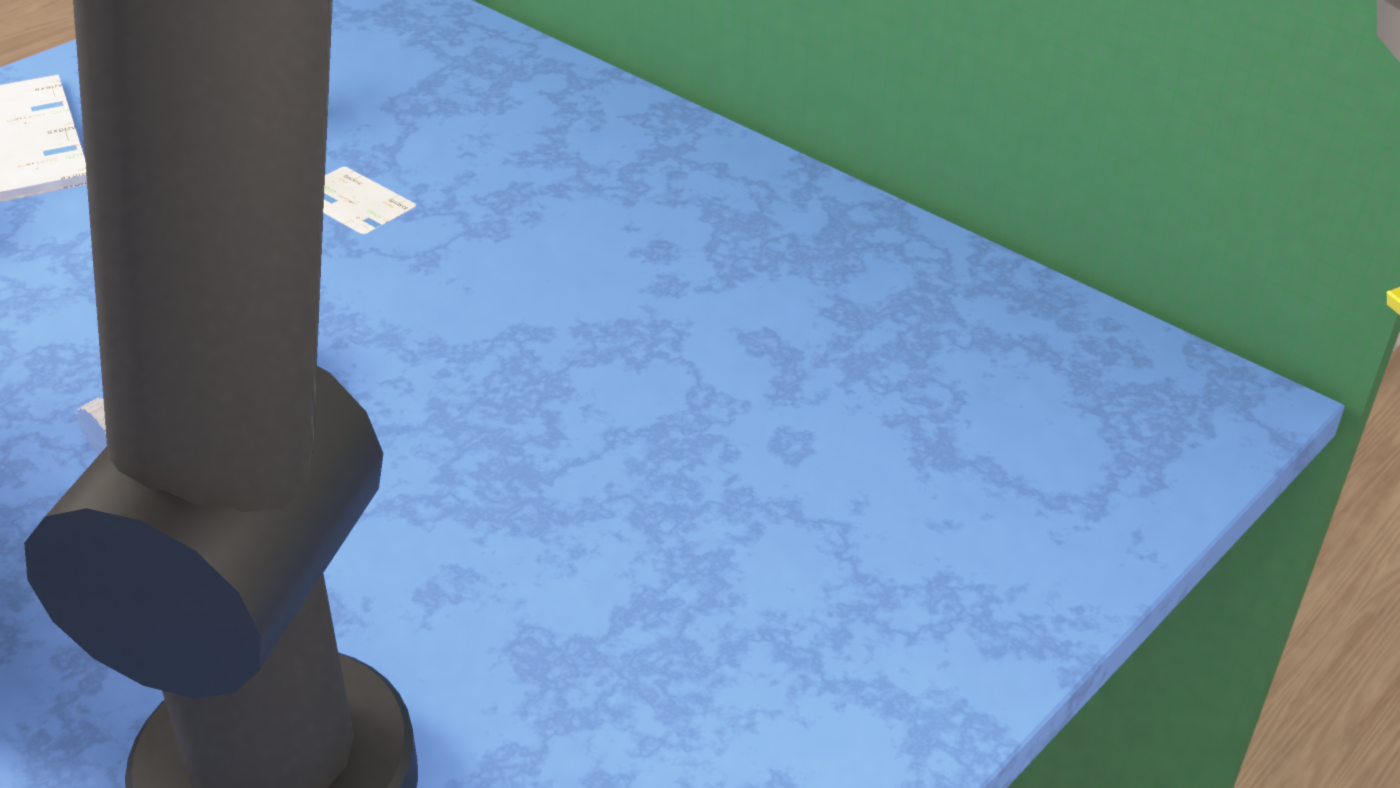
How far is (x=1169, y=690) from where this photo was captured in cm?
133.4

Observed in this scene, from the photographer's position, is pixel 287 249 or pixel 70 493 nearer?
pixel 287 249

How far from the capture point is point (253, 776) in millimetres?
753

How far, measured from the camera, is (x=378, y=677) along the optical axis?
839mm

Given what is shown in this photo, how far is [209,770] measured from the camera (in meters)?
0.754

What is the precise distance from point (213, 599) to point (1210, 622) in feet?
2.847

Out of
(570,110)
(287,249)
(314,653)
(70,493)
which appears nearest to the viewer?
(287,249)

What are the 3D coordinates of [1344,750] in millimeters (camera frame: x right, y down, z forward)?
(743, 411, 1864)

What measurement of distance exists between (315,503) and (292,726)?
0.126m

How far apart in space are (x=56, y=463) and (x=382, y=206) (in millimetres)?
338

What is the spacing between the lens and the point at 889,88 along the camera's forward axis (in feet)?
4.050

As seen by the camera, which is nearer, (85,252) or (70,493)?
(70,493)

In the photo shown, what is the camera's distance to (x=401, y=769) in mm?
796

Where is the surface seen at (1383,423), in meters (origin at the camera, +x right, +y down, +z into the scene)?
(0.980, 0.042, 2.319)

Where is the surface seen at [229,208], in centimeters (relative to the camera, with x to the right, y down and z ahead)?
(-15.9, -6.3, 54.6)

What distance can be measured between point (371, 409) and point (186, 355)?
1.558 ft

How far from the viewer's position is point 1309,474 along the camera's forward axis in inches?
44.75

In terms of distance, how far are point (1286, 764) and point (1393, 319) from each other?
965 millimetres

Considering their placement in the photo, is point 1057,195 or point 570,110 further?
point 570,110

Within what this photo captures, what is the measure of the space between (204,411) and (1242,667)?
3.028 feet

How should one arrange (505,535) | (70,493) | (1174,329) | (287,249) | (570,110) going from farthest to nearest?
(570,110) → (1174,329) → (505,535) → (70,493) → (287,249)

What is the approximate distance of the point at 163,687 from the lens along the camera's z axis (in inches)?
27.17

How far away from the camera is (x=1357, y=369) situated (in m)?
1.071
